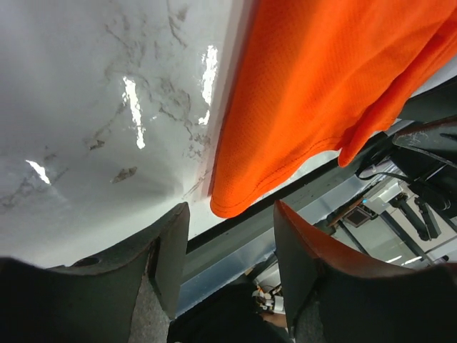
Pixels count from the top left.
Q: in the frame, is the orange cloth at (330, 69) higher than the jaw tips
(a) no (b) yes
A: b
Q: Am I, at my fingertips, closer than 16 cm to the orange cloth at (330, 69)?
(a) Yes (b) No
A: a
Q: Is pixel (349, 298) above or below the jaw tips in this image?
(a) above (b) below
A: b
